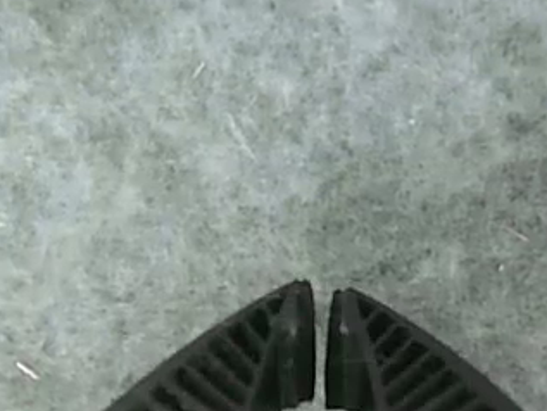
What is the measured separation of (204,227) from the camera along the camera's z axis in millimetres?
145

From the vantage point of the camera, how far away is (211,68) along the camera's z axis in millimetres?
143

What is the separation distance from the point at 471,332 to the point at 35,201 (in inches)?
3.28

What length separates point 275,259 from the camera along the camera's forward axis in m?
0.145

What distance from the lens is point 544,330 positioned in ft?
0.477

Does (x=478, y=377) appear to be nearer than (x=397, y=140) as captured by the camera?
Yes

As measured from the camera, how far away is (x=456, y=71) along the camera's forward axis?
0.467 feet

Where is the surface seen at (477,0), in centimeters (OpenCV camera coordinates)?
(3.8, -3.8, 14.1)

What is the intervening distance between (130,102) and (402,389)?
7.2 centimetres

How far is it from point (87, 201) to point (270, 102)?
1.47 inches

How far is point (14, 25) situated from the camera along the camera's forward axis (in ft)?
0.470

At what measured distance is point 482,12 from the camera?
0.464ft

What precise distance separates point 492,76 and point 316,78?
0.033 m

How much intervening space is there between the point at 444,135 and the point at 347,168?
19 mm

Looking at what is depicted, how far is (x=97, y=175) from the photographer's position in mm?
145

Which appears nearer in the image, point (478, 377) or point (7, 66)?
point (478, 377)

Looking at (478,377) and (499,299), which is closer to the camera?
(478,377)

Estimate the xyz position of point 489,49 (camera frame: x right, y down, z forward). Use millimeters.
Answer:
(40, -29, 142)

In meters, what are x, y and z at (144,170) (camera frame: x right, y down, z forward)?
(-0.023, -0.006, 0.145)

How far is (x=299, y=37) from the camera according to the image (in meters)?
0.142
